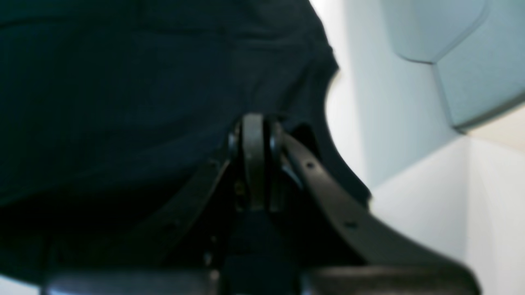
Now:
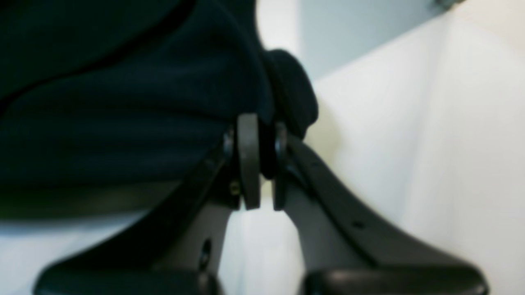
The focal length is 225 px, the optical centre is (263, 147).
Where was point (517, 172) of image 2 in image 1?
out of view
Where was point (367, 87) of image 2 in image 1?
[417, 188]
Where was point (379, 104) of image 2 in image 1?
[427, 201]
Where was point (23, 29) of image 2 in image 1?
[200, 154]
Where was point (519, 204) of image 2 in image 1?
out of view
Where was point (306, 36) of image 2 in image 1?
[370, 151]
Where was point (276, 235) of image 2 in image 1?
out of view
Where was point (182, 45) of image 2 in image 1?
hidden
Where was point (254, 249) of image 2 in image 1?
out of view
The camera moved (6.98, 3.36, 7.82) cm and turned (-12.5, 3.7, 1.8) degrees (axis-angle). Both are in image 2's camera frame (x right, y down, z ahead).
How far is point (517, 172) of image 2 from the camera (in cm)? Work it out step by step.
In image 1: out of view, so can't triangulate
Depth by eye ~ 21.6 cm
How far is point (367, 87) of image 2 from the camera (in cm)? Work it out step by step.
In image 1: (417, 188)
Lens distortion: small
Corrected for the turn = (417, 188) rotated by (12.5, -3.7, -1.8) degrees = (395, 133)
Parallax in y = 133 - 87 = 46 px
Pixels from centre = 133 - 147 = -14 px
Depth = (focal length * move down - pixels from centre * move ahead) / parallax = (225 * 3.36 - (-14) * 7.82) / 46 = (756 - (-109.48)) / 46 = 865.48 / 46 = 18.8 cm
